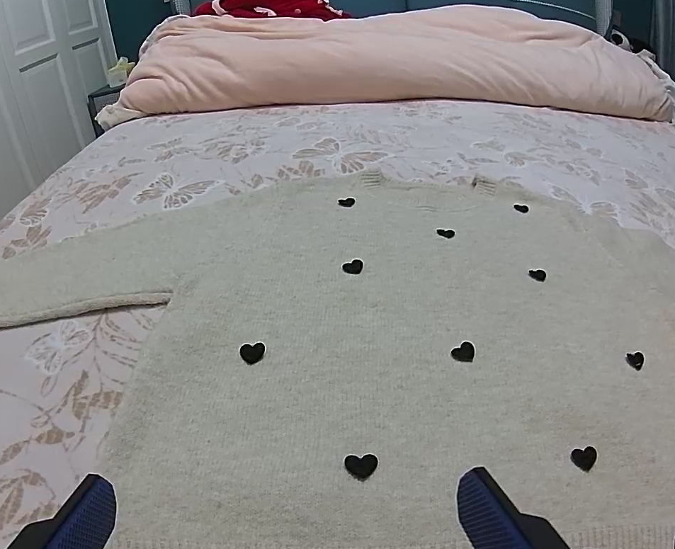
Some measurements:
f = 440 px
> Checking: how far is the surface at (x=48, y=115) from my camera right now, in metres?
1.401 m.
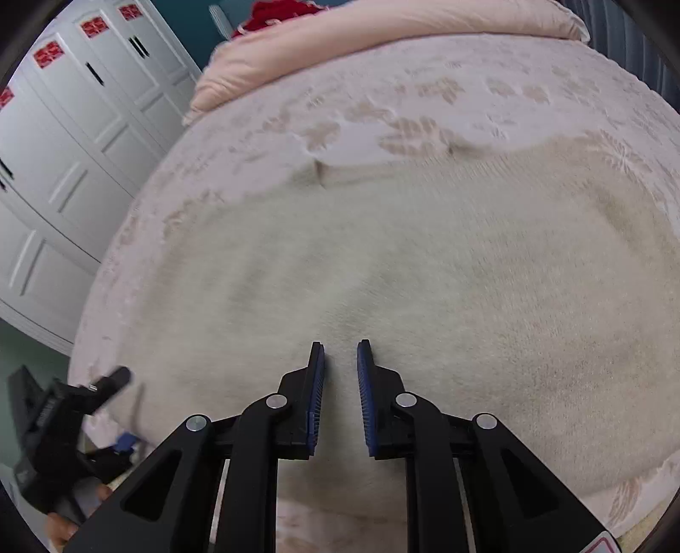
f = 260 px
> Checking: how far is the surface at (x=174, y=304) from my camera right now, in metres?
0.212 m.
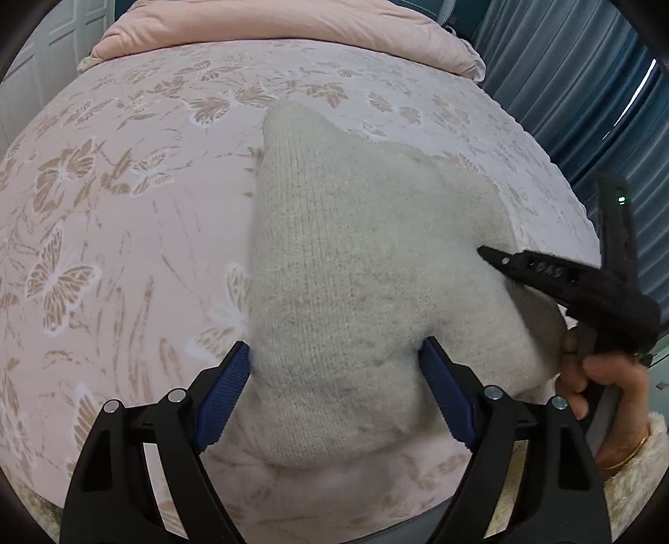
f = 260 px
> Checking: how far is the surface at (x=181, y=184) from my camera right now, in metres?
0.205 m.
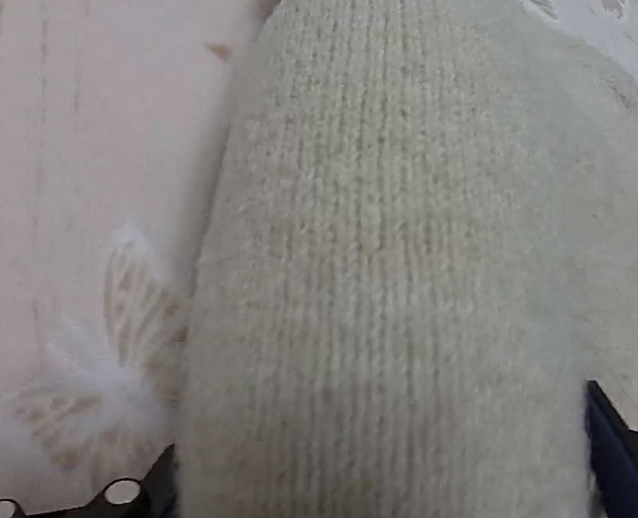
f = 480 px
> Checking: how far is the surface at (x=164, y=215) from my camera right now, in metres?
0.140 m.
